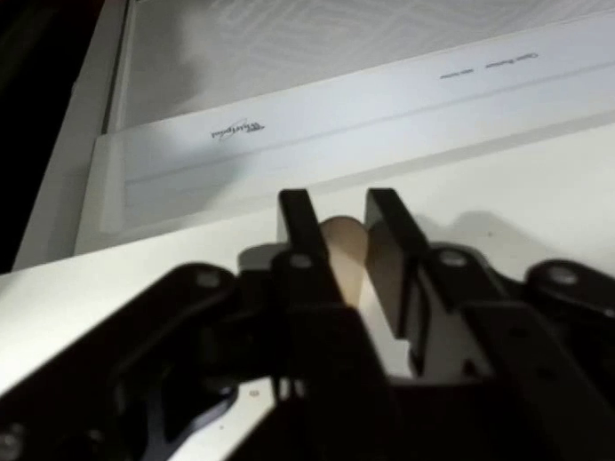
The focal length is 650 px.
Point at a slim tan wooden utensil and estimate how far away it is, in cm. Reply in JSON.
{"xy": [347, 256], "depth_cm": 17.7}
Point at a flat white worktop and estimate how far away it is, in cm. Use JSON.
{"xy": [24, 321], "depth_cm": 19.8}
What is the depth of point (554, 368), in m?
0.090
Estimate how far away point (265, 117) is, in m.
0.352
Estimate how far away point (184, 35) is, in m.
0.614
